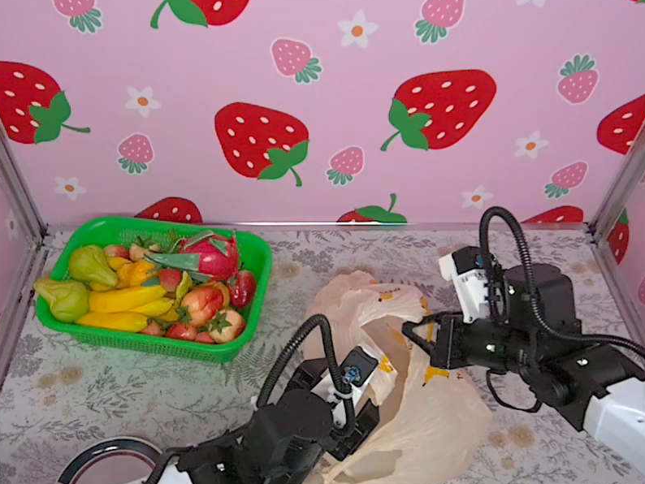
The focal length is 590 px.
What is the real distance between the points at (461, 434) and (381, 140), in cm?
57.4
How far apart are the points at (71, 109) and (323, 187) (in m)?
0.495
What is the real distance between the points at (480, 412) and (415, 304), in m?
0.198
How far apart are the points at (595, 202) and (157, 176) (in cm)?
90.1
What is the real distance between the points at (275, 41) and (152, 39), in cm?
20.0
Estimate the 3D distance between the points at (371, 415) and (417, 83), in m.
0.631
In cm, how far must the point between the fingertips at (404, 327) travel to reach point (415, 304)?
5.0
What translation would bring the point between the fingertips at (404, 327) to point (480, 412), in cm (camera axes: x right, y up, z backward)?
11.3, -12.2, -2.9
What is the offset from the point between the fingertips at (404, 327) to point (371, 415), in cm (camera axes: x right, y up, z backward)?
-6.2, -9.0, 12.9
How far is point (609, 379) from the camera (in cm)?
56.6
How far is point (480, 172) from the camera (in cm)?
118.6
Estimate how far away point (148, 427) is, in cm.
95.5
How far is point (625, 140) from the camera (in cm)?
111.6
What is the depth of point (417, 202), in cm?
123.9
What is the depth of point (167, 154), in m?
1.150
